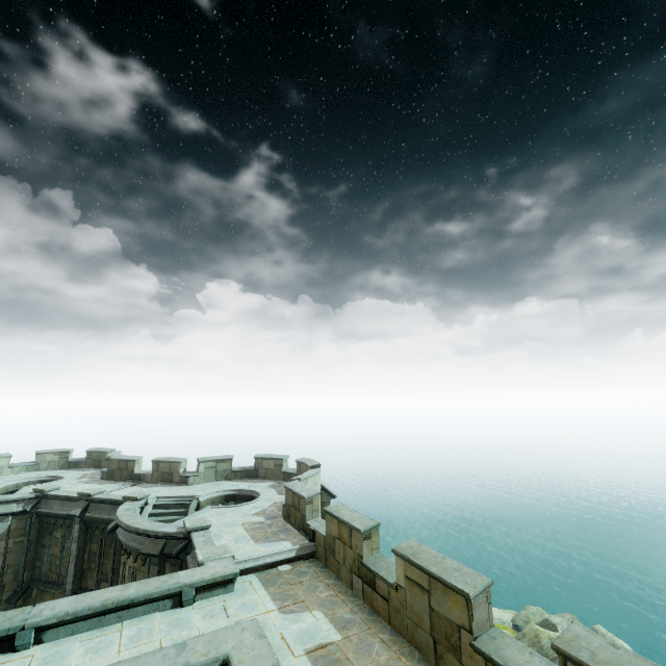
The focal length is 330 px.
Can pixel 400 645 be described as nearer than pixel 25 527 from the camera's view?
Yes

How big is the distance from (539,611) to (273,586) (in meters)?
24.2

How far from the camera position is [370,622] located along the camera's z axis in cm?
826

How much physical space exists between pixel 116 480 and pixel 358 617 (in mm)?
20734

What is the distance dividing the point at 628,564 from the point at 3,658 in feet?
295

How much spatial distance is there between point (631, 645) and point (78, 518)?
54884 millimetres

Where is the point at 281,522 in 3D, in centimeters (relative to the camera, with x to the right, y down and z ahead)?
(-220, 810, 1421)

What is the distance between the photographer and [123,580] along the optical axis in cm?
1412

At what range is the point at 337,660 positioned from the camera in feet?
23.2

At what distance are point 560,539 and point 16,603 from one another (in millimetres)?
88653

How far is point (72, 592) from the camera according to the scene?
17.0 meters

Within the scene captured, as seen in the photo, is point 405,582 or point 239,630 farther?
point 405,582

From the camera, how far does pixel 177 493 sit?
19.0 m

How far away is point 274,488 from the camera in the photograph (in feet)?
65.3

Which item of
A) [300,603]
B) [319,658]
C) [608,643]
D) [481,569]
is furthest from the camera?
[481,569]

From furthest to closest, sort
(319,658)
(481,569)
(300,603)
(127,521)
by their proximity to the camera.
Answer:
(481,569), (127,521), (300,603), (319,658)

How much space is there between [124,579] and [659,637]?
2240 inches

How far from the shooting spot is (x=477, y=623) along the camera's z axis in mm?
6234

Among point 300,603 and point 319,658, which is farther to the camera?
point 300,603

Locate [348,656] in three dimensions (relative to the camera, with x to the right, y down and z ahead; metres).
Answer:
(0.33, 6.96, 7.18)

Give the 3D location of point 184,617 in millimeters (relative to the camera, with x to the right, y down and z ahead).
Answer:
(-3803, 7298, 8539)

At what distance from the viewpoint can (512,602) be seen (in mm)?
46531

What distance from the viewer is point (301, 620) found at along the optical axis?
27.5 ft
